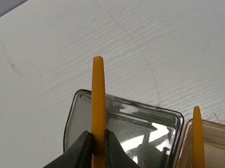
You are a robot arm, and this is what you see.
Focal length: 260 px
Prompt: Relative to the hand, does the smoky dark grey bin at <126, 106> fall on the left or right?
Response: right

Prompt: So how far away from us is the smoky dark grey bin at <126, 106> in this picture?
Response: Around 17.4 centimeters.

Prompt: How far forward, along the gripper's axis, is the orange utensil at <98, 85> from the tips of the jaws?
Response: Around 2.6 centimeters forward.

